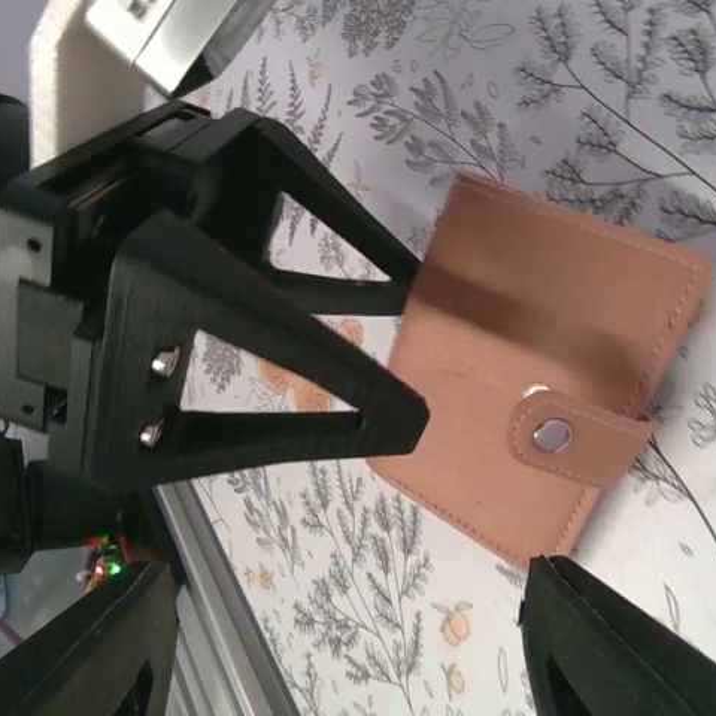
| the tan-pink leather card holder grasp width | 3.2 inches. |
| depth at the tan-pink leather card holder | 7.1 inches. |
